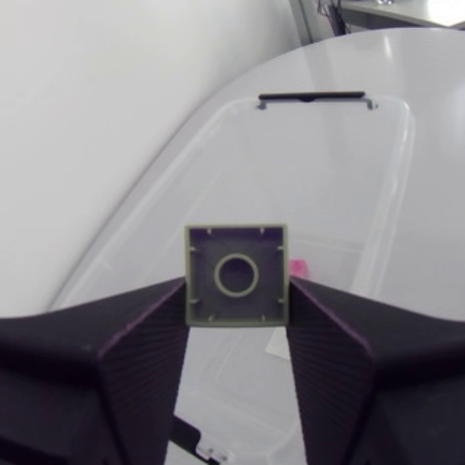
- The lime duplo brick seen at x=237, y=268: how wide?
- 3.2 cm
- Distance of the lime duplo brick seen at x=237, y=268 from the lens?
- 10.2 cm
